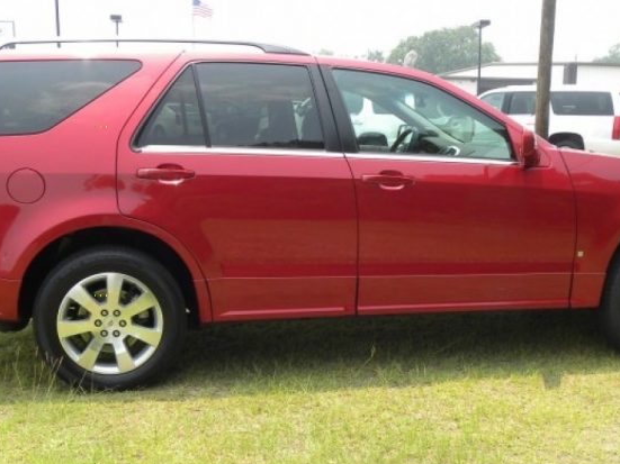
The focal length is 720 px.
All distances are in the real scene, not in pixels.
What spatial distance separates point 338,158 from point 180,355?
153cm

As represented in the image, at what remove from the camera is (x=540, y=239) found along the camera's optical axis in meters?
3.91

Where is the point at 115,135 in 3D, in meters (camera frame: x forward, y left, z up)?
(3.55, 0.96, 0.48)

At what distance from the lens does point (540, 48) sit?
8.44m

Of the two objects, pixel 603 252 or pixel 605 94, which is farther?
pixel 605 94

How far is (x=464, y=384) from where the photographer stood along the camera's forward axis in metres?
3.73

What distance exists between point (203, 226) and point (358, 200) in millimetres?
800

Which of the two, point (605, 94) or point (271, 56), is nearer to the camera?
point (271, 56)

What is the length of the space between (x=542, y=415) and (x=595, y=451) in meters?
0.36

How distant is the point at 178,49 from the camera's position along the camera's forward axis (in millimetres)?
3795

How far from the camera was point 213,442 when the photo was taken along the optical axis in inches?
123

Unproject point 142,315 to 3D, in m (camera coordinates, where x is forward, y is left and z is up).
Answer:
(3.67, 0.85, -0.42)

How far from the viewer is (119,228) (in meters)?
3.63

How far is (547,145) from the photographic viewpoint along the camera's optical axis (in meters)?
4.01

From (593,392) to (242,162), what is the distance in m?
2.14

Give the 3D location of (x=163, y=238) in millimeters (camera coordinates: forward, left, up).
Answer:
(3584, 728, -34)

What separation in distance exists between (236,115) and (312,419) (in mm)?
1567

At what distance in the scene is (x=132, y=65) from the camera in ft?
12.1

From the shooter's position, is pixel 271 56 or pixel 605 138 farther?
pixel 605 138

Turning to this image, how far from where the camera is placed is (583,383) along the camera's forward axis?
3.76 metres

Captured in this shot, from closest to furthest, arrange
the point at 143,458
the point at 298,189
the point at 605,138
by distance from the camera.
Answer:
the point at 143,458 → the point at 298,189 → the point at 605,138

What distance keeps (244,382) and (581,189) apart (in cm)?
211

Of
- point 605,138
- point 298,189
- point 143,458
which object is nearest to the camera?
point 143,458
